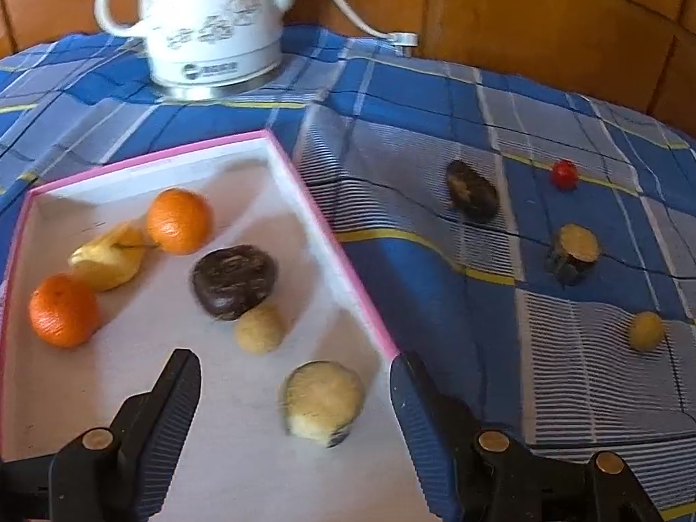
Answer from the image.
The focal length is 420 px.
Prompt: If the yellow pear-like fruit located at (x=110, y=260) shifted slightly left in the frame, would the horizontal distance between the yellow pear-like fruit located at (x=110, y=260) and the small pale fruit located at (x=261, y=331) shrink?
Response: No.

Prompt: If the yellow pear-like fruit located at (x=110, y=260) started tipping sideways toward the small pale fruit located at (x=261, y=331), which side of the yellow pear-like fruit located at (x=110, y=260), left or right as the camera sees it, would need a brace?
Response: Right.

